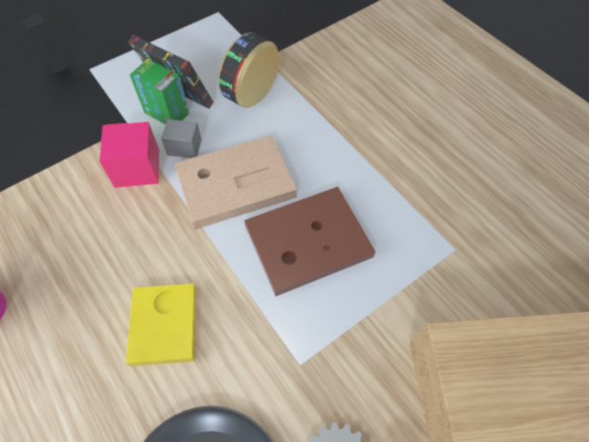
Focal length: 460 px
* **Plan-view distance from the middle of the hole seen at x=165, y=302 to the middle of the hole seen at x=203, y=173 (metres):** 0.15 m
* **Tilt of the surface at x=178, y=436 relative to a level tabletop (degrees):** 23°
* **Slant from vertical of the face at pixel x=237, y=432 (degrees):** 66°
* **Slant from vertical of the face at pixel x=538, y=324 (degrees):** 90°
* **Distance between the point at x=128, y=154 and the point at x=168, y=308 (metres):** 0.17 m
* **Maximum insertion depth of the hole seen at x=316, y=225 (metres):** 0.01 m
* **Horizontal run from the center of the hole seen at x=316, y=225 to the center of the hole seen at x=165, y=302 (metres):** 0.17 m
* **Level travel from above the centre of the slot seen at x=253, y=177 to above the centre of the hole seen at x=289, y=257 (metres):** 0.11 m
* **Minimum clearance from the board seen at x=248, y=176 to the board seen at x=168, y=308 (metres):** 0.07 m
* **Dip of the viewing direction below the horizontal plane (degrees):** 60°
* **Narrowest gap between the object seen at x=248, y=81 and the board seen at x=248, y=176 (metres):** 0.05 m
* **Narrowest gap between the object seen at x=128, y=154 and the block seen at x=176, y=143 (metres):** 0.01 m
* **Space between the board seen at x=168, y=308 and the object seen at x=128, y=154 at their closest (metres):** 0.13 m
